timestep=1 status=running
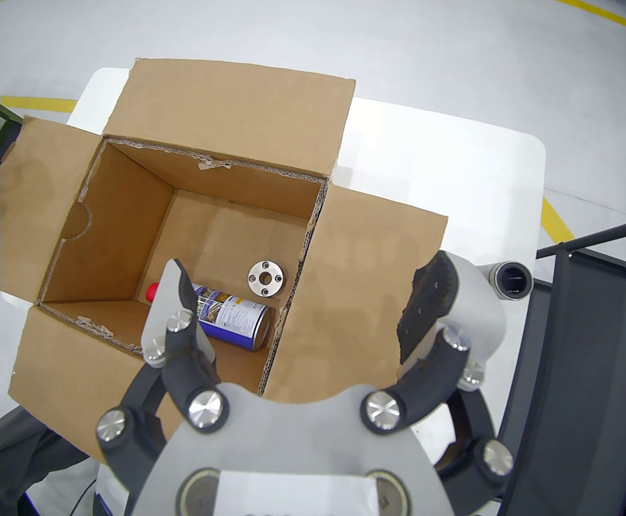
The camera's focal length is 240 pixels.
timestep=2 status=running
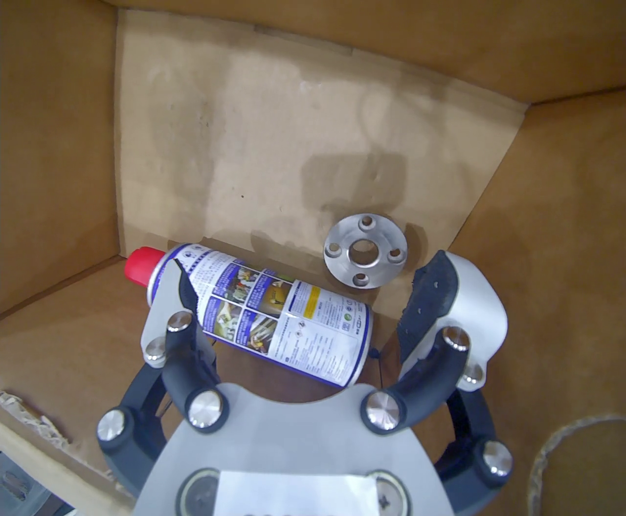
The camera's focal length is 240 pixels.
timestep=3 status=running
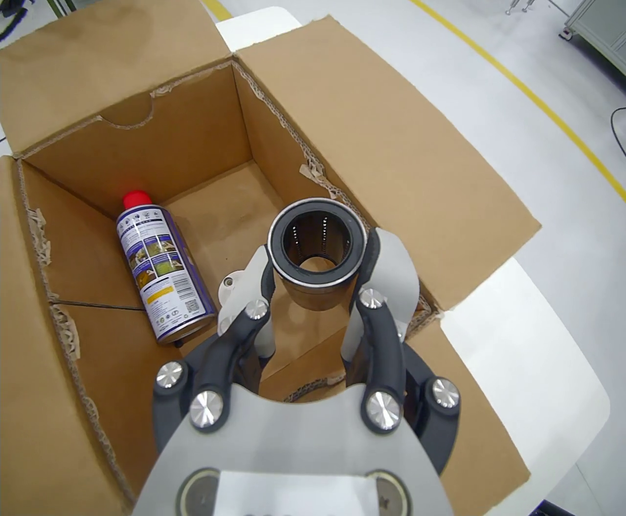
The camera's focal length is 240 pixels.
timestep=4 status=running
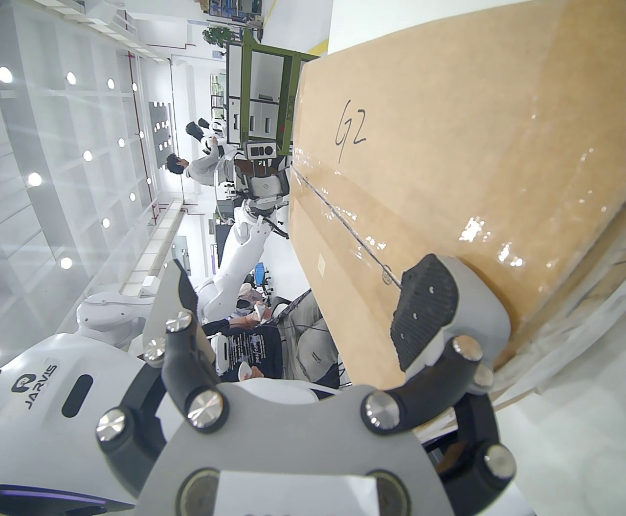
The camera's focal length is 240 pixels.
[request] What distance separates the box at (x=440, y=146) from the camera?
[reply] approx. 9 cm
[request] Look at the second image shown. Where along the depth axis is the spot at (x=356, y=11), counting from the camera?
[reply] approx. 9 cm
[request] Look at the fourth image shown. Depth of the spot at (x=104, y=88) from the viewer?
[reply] approx. 456 cm
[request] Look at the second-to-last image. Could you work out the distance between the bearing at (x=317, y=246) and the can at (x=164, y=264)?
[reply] approx. 19 cm
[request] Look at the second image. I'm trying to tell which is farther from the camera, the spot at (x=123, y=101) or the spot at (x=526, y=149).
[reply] the spot at (x=123, y=101)
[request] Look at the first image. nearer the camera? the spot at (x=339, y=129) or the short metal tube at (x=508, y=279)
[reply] the spot at (x=339, y=129)
